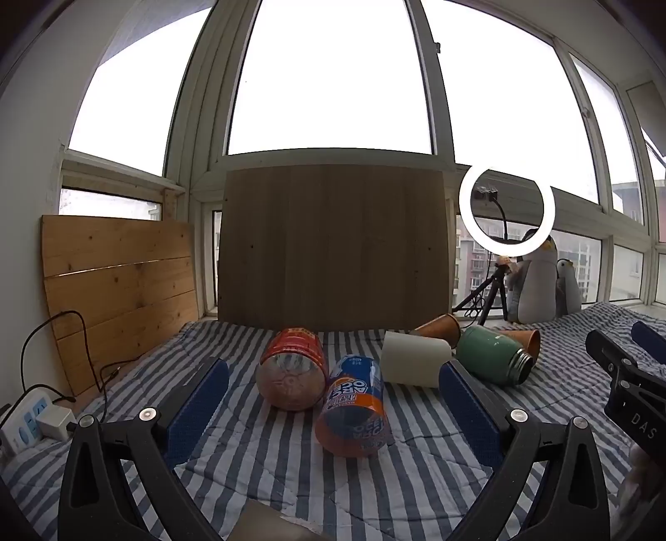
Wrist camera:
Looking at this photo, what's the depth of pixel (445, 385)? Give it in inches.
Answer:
Depth: 3.7 inches.
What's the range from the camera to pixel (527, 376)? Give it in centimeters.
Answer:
Somewhere near 28.8 centimeters.
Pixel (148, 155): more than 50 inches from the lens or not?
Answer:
nope
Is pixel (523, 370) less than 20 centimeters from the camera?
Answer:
nope
